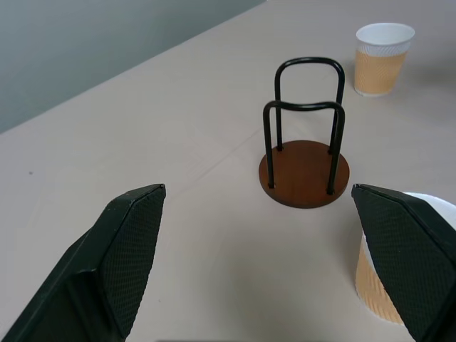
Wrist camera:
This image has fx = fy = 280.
In a selfie-style mirrored version of this photo, is the paper cup on the right side?
no
Does moving the paper cup to the image centre require increasing its x-coordinate?
no
